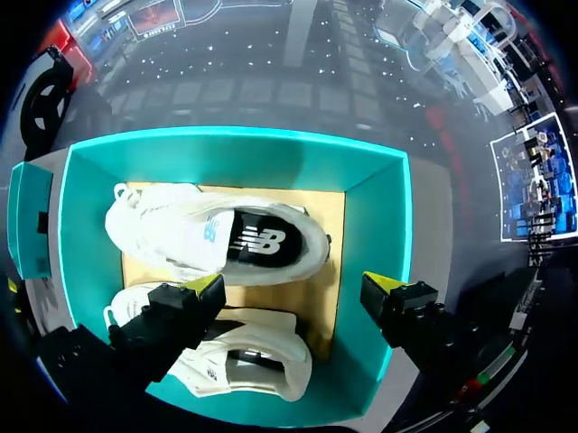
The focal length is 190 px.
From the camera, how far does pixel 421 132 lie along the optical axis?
1.057 ft

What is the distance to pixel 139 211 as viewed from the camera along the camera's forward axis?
0.152 meters

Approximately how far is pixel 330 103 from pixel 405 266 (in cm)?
28.4

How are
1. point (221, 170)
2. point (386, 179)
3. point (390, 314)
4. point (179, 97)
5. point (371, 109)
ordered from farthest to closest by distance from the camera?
point (371, 109) > point (179, 97) > point (221, 170) > point (386, 179) > point (390, 314)

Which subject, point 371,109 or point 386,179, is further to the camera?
point 371,109

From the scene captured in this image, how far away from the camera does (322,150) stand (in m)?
0.143

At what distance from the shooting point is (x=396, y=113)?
316 millimetres

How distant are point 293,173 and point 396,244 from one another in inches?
4.83

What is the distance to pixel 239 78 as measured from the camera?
27.8 centimetres

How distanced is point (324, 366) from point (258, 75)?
51.3 centimetres

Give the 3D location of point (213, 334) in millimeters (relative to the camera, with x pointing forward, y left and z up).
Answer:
(153, 82, -130)

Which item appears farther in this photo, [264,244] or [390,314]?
[264,244]

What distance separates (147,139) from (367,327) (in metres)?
0.276

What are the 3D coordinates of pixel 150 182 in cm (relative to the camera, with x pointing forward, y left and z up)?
(23.4, 22.0, 3.9)

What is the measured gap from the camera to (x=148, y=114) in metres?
0.249

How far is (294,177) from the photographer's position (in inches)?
8.30

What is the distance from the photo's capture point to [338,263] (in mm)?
258

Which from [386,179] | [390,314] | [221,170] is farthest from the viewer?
[221,170]

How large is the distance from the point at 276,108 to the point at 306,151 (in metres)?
0.181

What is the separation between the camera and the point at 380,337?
137 mm

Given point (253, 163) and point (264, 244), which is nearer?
point (253, 163)

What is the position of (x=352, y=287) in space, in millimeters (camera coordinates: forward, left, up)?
(214, -73, -98)

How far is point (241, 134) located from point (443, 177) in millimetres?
414
